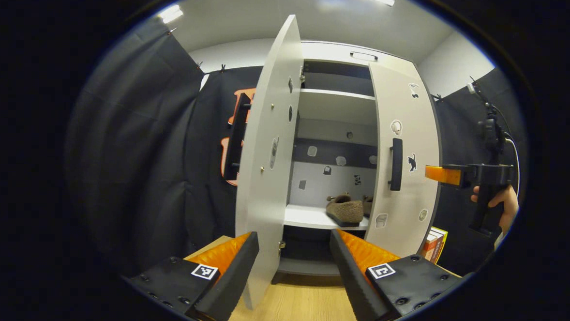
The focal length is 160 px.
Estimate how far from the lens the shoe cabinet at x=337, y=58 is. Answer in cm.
Roughly 50.2 centimetres from the viewpoint.
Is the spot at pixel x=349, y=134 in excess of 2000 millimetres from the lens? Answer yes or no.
no
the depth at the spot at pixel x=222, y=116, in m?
Roughly 1.116 metres from the viewpoint.
